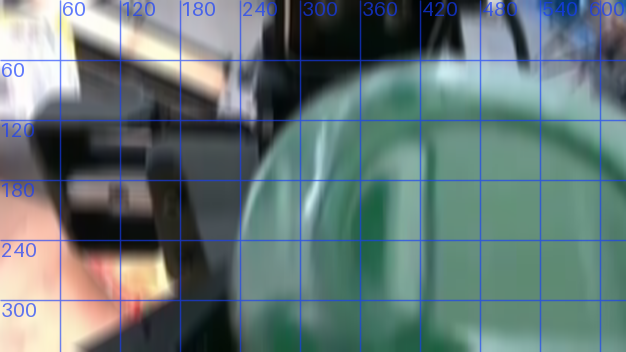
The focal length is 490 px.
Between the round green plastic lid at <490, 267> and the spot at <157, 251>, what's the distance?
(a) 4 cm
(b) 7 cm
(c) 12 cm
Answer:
(c)
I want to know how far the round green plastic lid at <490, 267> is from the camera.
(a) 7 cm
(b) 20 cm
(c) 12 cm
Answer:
(a)
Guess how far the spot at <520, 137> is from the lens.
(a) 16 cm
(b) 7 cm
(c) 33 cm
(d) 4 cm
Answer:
(b)
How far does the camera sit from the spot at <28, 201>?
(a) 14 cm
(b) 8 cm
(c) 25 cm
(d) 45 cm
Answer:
(d)
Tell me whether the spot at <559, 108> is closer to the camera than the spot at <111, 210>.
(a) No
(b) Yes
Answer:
(b)
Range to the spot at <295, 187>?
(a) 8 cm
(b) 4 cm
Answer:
(a)
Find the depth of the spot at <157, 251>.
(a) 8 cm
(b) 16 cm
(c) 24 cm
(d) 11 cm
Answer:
(b)
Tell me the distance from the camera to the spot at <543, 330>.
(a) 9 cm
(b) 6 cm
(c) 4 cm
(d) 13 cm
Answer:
(b)
